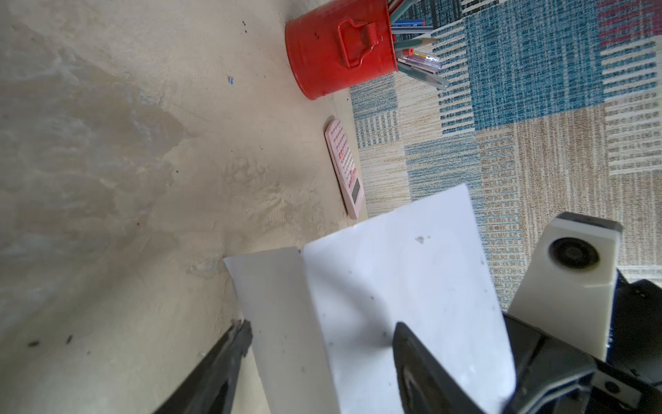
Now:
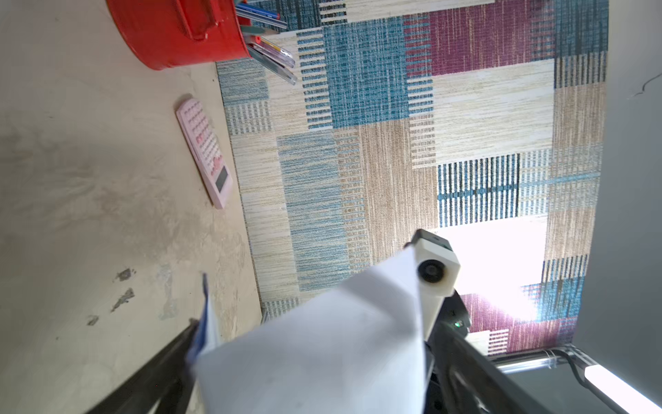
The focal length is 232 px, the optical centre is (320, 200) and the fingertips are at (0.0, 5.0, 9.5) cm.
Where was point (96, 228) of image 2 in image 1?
[281, 233]
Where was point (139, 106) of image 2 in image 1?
[303, 132]
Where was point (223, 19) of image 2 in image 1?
[378, 41]
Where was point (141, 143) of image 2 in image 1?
[305, 163]
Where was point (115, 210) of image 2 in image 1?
[291, 219]
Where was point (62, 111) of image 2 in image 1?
[266, 143]
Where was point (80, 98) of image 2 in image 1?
[274, 132]
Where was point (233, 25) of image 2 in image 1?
[387, 44]
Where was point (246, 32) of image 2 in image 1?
[398, 48]
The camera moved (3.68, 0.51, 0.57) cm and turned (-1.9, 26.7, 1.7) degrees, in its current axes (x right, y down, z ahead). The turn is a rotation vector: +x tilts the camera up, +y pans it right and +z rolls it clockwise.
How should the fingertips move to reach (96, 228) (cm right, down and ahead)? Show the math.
Same point in image 1: (281, 233)
Lens distortion: small
Corrected for the turn = (281, 233) rotated by (1.9, -26.7, -1.7) degrees = (152, 235)
Disparity in x = 152 - 96 = 56 px
Pixels from centre = 152 - 320 = -168 px
Depth = (focal length * move right - pixels from centre * move ahead) / disparity = (232 * 3.68 - (-168) * 0.57) / 56 = (853.76 - (-95.76)) / 56 = 949.52 / 56 = 17.0 cm
Right of the camera ~ -16.5 cm
Down from the camera ~ 1.9 cm
From the fingertips = (right, down, depth) - fingertips = (-16.5, 1.9, 17.0) - (0.0, 5.0, 9.5) = (-16.5, -3.1, 7.5) cm
Between the fingers? no
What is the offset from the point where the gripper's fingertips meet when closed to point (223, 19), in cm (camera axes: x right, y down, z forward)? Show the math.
Same point in image 1: (378, 41)
Lens distortion: small
Corrected for the turn = (378, 41) rotated by (1.9, -26.7, -1.7) degrees = (263, 30)
Disparity in x = 263 - 223 = 40 px
Pixels from centre = 263 - 320 = -57 px
Depth = (focal length * move right - pixels from centre * move ahead) / disparity = (232 * 3.68 - (-57) * 0.57) / 40 = (853.76 - (-32.49)) / 40 = 886.25 / 40 = 22.2 cm
Right of the camera ~ -9.2 cm
Down from the camera ~ -16.3 cm
From the fingertips = (right, down, depth) - fingertips = (-9.2, -16.3, 22.2) - (0.0, 5.0, 9.5) = (-9.2, -21.3, 12.7) cm
Between the fingers? no
